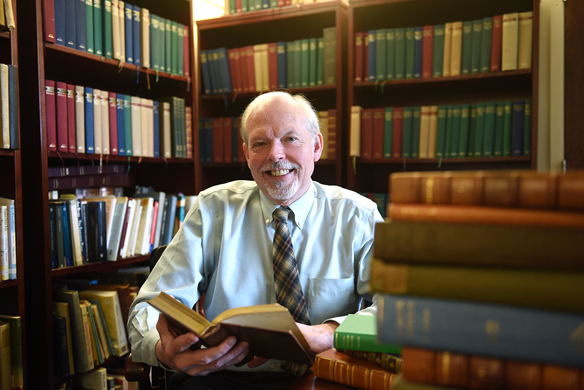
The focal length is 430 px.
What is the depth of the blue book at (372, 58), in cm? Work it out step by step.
Edges: (372, 30), (372, 80)
Actual span: about 28.8 cm
Apparent span = 80 - 30 = 50 px
Distance from the camera = focal length * actual span / apparent span = 430 * 28.8 / 50 = 247.7 cm
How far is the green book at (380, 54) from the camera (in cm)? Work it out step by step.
Edges: (382, 29), (380, 80)
Actual span: about 28.9 cm
Apparent span = sqrt((382 - 380)^2 + (80 - 29)^2) = 51 px
Distance from the camera = focal length * actual span / apparent span = 430 * 28.9 / 51 = 243.7 cm
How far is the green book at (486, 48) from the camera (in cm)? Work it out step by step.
Edges: (488, 17), (484, 72)
Actual span: about 28.8 cm
Apparent span = sqrt((488 - 484)^2 + (72 - 17)^2) = 55 px
Distance from the camera = focal length * actual span / apparent span = 430 * 28.8 / 55 = 225.2 cm
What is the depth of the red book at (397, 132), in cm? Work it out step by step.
Edges: (398, 107), (396, 158)
Actual span: about 28.9 cm
Apparent span = sqrt((398 - 396)^2 + (158 - 107)^2) = 51 px
Distance from the camera = focal length * actual span / apparent span = 430 * 28.9 / 51 = 243.7 cm
